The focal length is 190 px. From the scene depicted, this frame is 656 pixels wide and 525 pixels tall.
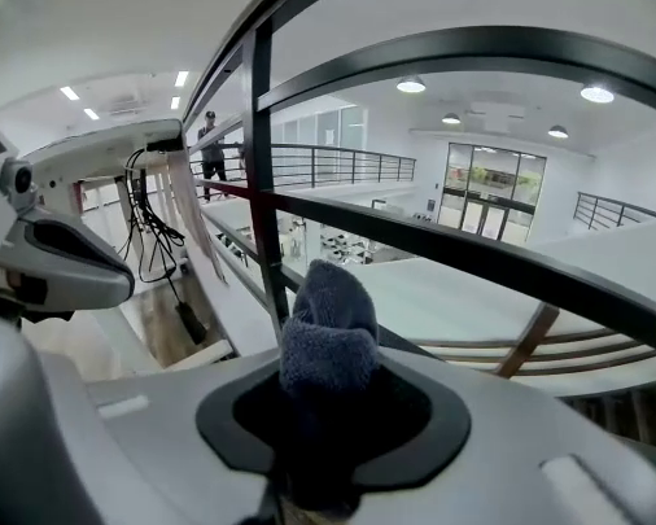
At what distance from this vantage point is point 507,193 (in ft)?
16.213

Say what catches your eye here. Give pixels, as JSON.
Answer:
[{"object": "cloth", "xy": [329, 311]}]

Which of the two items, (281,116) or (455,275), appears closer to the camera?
(455,275)

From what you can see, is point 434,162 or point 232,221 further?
point 434,162

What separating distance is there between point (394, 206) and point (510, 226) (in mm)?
4598

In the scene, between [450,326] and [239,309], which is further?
[450,326]

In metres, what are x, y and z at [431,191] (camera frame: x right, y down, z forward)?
(3.974, -2.736, 6.717)

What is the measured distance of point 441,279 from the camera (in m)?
1.619

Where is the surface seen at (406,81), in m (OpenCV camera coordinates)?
(1.268, -2.990, 2.343)

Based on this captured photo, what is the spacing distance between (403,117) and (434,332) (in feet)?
21.957

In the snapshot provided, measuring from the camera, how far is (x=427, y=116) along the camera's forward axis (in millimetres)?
5203

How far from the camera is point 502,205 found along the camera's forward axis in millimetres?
5197

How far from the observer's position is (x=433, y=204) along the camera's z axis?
22.479 feet

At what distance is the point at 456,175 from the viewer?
5.979 metres

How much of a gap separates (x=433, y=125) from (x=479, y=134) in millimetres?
1563

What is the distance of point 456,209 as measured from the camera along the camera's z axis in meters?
6.437

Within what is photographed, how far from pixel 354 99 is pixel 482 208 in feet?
18.717

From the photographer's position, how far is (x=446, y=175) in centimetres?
623.2
